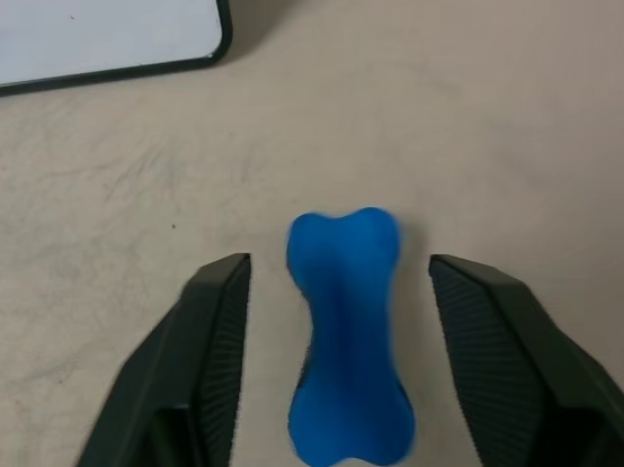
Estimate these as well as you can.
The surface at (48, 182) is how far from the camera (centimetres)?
Roughly 16 cm.
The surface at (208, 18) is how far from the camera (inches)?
Roughly 6 in.
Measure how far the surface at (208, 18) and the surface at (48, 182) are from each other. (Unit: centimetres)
Roughly 9 cm.
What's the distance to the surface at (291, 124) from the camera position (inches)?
Roughly 7 in.
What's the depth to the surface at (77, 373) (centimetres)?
Roughly 14 cm.
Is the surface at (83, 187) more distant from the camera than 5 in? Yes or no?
Yes.
